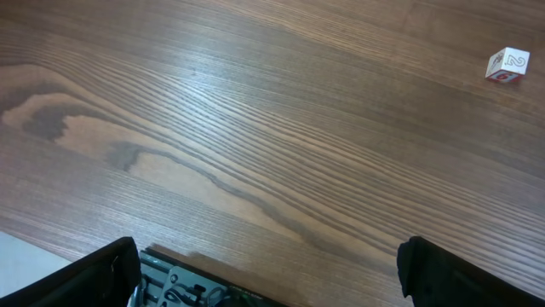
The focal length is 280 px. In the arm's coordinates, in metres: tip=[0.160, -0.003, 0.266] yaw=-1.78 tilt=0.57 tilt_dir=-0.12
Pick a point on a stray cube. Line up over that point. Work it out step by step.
Stray cube: pixel (507, 63)
Spot straight below the gripper: (284, 203)
Offset right in the image: about 0.282 m
Offset up in the image: about 0.176 m
Image right, in the arm's axes = (cos(yaw), sin(yaw)) = (cos(-1.78), sin(-1.78)) = (-0.208, -0.978)
Image up, in the arm's axes = (-sin(yaw), cos(yaw)) = (0.978, -0.208)
Move = offset right * image right + offset up * image up = 0.282 * (-0.208, -0.978) + 0.176 * (0.978, -0.208) = (0.113, -0.312) m
Goal = tip + move = (0.160, -0.003) + (0.113, -0.312) = (0.273, -0.315) m
Distance to move = sqrt(0.113^2 + (-0.312)^2) = 0.332 m
Lined up already (within 0.02 m)? 0.332 >= 0.02, so no
